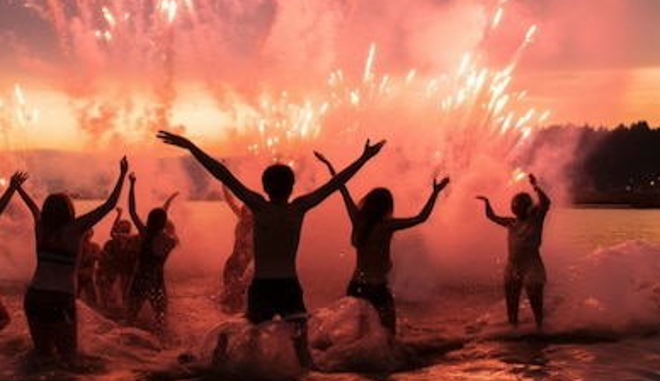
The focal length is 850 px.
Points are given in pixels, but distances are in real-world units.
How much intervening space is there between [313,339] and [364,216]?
1.74 m

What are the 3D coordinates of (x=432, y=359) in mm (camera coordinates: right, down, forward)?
(1349, 2232, 11384)

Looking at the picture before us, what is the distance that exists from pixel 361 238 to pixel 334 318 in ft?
3.32

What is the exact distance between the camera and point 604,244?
44.7m

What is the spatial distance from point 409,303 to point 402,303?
0.50ft

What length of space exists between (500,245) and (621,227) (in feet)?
145

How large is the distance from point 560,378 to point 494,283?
529 inches

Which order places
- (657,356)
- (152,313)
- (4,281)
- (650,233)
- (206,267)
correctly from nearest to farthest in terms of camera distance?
1. (657,356)
2. (152,313)
3. (4,281)
4. (206,267)
5. (650,233)

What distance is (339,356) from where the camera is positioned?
1006 centimetres

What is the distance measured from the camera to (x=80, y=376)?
31.2 feet

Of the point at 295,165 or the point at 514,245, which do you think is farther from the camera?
the point at 295,165

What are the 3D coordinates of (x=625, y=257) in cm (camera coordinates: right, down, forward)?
(651, 148, 1930)

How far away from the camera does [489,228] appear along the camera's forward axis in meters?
30.7

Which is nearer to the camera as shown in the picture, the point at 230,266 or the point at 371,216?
the point at 371,216

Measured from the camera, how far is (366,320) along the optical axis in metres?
9.96

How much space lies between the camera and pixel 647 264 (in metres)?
19.4

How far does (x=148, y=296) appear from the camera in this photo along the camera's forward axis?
1303cm

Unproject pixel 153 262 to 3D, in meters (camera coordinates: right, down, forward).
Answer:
(-2.70, 1.11, 12.90)

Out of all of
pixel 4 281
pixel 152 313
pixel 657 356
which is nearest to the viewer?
pixel 657 356

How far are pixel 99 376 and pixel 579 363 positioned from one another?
6073 mm

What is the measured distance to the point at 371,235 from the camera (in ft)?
32.3

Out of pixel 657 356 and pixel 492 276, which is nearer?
pixel 657 356

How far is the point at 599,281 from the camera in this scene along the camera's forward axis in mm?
17405
